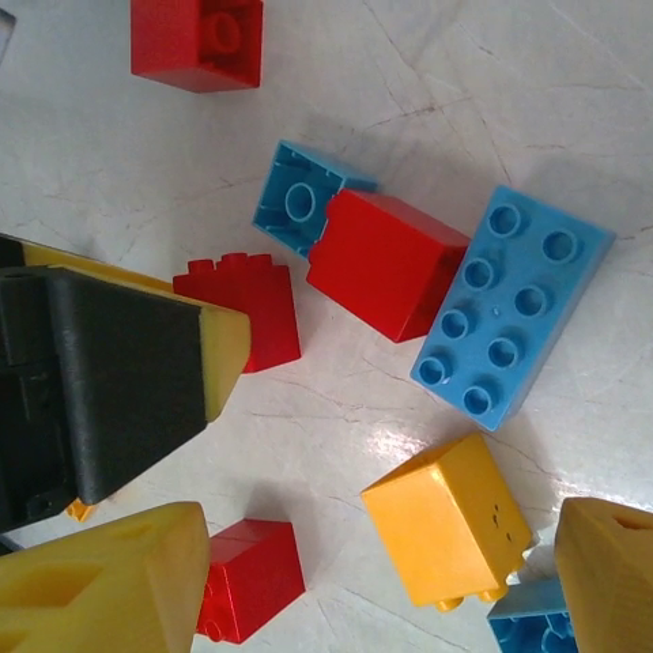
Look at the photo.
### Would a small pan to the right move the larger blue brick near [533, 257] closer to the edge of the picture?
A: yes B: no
B: no

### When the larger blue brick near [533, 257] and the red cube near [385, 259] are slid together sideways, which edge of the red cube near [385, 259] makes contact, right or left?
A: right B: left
A: right

